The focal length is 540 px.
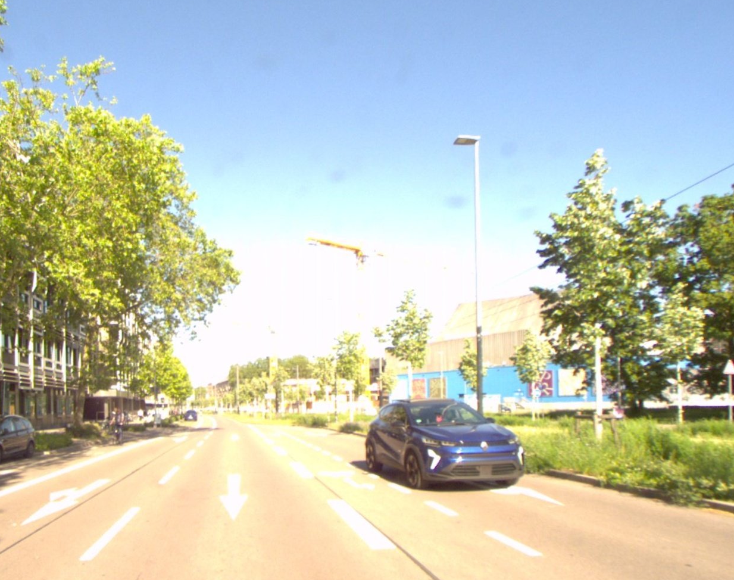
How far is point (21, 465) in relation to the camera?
592 inches

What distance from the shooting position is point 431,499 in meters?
9.13

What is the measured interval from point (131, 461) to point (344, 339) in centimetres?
1819

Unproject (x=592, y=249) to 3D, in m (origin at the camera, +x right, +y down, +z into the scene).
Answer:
(4.06, -0.62, 12.19)

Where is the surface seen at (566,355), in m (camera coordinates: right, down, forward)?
(16.34, 6.10, 52.51)

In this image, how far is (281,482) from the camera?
11030 mm

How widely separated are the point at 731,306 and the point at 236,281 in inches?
1257

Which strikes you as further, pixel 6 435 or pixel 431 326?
pixel 431 326

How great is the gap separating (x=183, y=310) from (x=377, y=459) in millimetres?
21113

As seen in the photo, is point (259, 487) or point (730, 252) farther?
point (730, 252)

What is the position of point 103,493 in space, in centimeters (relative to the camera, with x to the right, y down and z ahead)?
(-527, 396, 948)

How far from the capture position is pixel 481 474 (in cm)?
998

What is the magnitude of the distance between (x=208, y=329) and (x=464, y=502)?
2348 cm

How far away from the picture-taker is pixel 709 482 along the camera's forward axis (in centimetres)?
806

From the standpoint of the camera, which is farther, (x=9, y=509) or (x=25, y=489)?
(x=25, y=489)

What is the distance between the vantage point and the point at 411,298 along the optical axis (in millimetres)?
23599

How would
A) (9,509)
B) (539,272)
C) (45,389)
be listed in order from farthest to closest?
1. (45,389)
2. (539,272)
3. (9,509)

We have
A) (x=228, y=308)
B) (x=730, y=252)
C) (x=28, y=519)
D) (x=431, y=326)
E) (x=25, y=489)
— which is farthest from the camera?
(x=730, y=252)

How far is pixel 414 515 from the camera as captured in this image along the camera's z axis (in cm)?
777

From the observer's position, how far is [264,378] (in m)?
66.5

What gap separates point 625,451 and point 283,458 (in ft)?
29.0

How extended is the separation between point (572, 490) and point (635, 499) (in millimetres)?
1248

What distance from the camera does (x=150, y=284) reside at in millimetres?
27063
